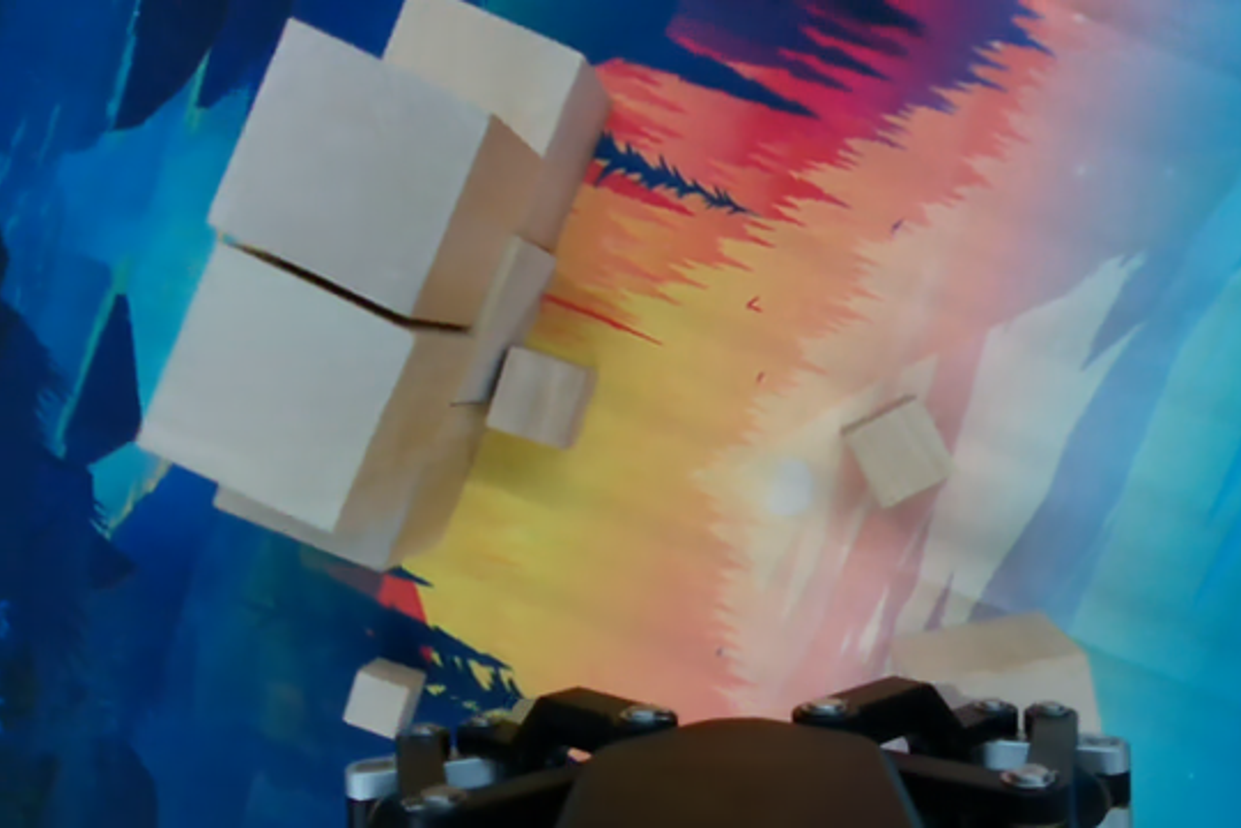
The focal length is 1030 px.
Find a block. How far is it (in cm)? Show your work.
Position in the image: (382, 175)
Edge pixels: (245, 123), (507, 241)
Size in pixels = √((507 − 245)² + (241 − 123)²) = 287 px
True size ≈ 7.8 cm
Distance from the camera = focal length × true size / size in pixels = 1030 × 7.8 / 287 = 28.0 cm
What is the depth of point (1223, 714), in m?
0.401
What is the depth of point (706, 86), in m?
0.389
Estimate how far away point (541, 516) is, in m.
0.401
